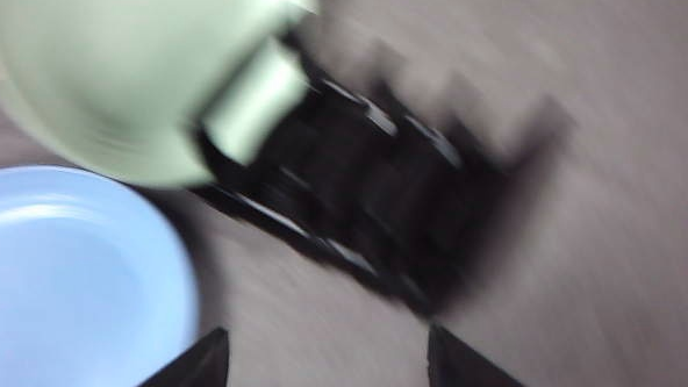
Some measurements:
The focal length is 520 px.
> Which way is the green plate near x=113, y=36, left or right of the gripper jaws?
Left
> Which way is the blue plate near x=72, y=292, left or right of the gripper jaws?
Left
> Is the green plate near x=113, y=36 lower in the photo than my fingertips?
No
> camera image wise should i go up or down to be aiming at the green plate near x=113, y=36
Up
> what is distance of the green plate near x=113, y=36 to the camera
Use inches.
~11.5 inches
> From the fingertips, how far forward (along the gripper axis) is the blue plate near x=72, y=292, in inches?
~6.3 inches
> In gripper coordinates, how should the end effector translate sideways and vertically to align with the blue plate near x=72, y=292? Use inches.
Left 5.7 inches; down 3.0 inches
